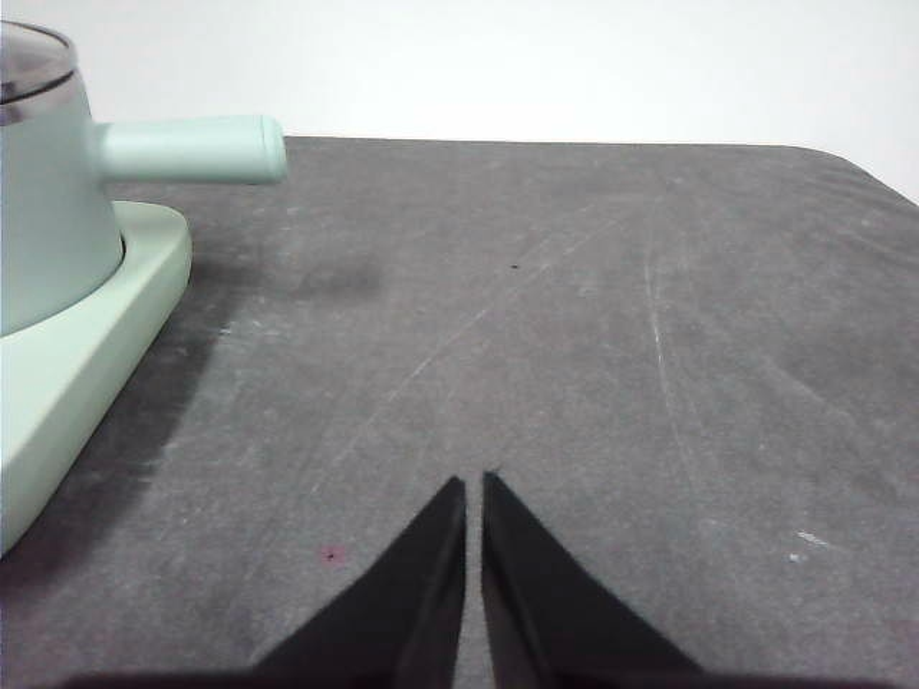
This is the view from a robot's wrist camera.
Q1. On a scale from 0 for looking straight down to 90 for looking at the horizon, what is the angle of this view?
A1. 56 deg

